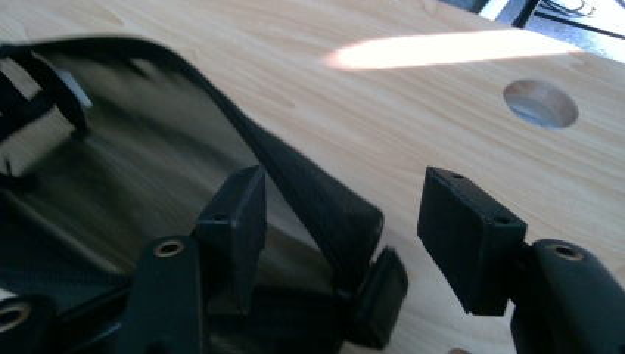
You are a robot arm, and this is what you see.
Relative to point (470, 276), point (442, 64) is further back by 0.173 m.
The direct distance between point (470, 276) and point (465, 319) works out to 0.089 m.
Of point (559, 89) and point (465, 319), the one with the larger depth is point (559, 89).
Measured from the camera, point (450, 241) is 0.085 m away.
